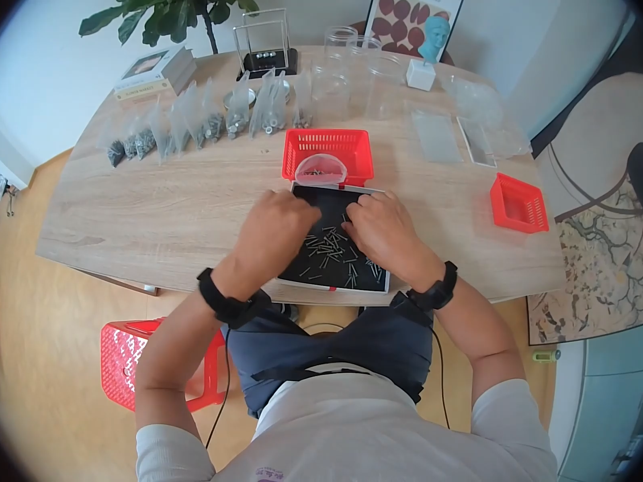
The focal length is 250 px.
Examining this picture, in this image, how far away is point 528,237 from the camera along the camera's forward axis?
42.3 cm

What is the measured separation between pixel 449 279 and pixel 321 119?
1.428ft

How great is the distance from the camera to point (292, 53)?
586 mm

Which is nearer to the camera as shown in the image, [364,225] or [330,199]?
[364,225]

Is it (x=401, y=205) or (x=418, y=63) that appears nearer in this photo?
(x=401, y=205)

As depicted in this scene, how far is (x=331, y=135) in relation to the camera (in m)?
0.45

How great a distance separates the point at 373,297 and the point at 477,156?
43.1 cm

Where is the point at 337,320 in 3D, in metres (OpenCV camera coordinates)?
(0.075, 0.369, 1.113)

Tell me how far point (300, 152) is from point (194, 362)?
417 mm

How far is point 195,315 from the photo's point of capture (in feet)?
0.83

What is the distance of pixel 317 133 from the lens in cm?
44.1

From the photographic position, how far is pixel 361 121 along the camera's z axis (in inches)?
20.26

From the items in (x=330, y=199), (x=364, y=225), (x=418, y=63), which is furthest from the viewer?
(x=418, y=63)

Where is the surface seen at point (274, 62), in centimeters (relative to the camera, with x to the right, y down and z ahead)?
(-13.7, -51.7, 57.3)

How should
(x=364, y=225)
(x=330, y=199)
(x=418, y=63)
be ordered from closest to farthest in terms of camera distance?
(x=364, y=225) → (x=330, y=199) → (x=418, y=63)

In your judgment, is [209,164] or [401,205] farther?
[209,164]

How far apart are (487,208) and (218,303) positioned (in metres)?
0.53

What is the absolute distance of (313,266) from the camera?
1.316ft

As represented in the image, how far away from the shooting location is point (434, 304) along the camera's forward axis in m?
0.31

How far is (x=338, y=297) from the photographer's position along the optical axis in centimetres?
39.1

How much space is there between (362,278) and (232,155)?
36.1 centimetres

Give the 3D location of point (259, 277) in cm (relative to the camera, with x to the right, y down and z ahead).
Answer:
(-7.3, 4.3, 28.3)

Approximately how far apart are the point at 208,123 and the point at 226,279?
1.291 ft
